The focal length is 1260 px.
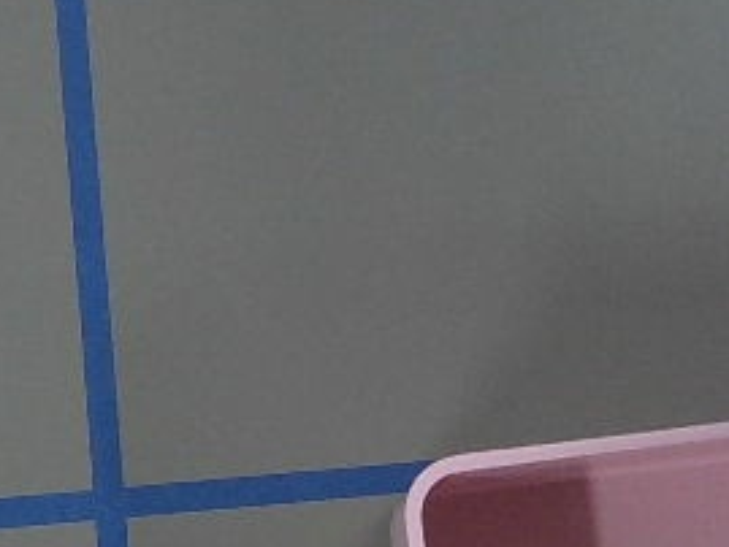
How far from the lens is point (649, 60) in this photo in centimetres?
45.2

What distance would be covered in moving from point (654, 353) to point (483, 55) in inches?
4.62

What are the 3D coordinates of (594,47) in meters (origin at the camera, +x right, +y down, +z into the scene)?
(0.079, -0.077, 0.451)

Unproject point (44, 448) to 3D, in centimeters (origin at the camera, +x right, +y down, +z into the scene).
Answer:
(-10.5, 5.7, 40.5)

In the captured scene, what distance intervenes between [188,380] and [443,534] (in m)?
0.099

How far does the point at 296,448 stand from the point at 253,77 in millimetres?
127

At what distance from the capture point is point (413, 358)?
1.391ft

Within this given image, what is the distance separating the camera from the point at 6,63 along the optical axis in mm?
426

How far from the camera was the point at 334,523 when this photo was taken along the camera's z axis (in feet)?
1.350

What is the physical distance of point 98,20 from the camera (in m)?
0.432

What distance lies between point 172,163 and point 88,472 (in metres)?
0.107

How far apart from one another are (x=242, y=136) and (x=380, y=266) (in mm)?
64

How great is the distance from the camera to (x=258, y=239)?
1.396 ft

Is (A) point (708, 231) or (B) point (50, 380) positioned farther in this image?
(A) point (708, 231)

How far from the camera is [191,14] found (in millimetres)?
436

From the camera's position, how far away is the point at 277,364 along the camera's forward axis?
0.419m

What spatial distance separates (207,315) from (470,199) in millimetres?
98

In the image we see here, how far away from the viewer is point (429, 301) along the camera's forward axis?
42.8cm

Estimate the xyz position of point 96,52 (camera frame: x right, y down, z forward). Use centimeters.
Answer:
(-9.1, -7.4, 43.0)

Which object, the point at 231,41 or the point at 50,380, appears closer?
the point at 50,380
